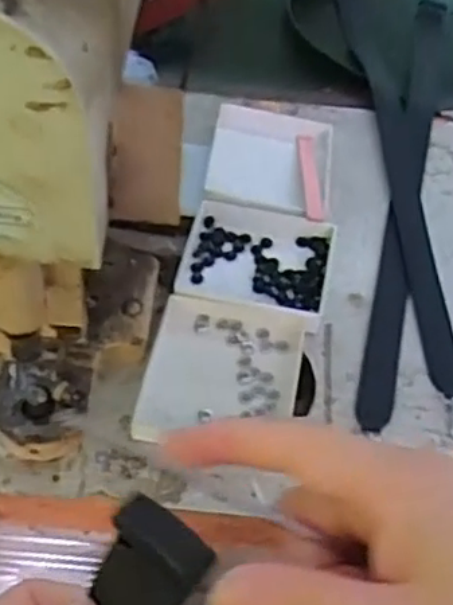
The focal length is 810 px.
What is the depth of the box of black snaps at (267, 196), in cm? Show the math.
Edges: (293, 116), (243, 306)
Physical size ≈ 19.2 cm
Size in pixels = sqrt((293 - 243)^2 + (306 - 116)^2) = 196 px
Distance from the camera = focal length * physical size / size in pixels = 810 * 19.2 / 196 = 79.3 cm
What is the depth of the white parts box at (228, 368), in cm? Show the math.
Edges: (145, 368), (300, 368)
Physical size ≈ 12.8 cm
Size in pixels = 300 - 145 = 155 px
Distance from the camera = focal length * physical size / size in pixels = 810 * 12.8 / 155 = 66.9 cm
